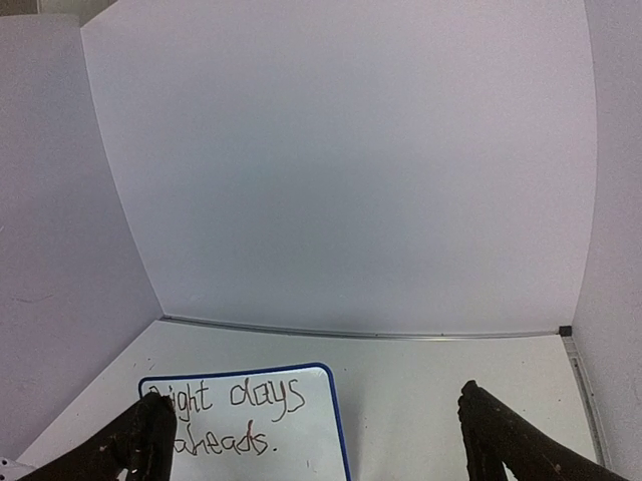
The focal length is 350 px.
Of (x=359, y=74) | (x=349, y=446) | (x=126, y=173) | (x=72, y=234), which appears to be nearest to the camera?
(x=349, y=446)

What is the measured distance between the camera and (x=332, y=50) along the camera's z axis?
1.792 feet

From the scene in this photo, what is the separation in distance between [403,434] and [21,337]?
83.1cm

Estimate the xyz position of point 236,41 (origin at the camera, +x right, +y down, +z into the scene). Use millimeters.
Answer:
(-153, -395, 586)

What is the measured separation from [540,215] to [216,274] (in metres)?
0.76

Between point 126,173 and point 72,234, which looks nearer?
point 72,234

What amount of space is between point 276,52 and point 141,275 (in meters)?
0.74

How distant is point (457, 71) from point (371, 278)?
447 mm

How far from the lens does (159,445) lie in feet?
0.28

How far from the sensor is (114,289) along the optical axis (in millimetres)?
854

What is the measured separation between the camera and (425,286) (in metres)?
0.70

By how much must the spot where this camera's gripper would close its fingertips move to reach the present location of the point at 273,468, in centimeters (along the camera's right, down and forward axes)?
(-6.0, 26.2, 31.5)

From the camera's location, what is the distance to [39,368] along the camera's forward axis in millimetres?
608

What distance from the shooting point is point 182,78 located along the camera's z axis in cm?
65.6

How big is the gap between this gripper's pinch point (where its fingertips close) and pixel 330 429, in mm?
373

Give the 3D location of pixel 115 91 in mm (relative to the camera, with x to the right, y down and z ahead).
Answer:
(-507, -387, 724)

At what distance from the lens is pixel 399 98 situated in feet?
1.81

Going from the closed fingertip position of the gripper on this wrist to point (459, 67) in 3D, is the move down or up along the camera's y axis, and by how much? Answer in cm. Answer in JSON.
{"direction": "up", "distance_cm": 34.5}

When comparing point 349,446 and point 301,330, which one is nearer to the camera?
point 349,446

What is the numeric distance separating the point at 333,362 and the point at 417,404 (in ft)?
0.69

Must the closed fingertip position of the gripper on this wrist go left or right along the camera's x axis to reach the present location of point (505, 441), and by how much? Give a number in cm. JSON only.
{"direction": "right", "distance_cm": 4.6}

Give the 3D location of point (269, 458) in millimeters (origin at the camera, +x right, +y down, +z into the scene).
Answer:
(-62, 297, 411)

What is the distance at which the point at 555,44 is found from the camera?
1.360ft

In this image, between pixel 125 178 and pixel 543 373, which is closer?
pixel 543 373

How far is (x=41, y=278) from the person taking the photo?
2.109 feet

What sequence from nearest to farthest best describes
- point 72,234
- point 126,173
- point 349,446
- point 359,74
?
point 349,446 < point 359,74 < point 72,234 < point 126,173

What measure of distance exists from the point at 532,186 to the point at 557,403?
39.3 centimetres
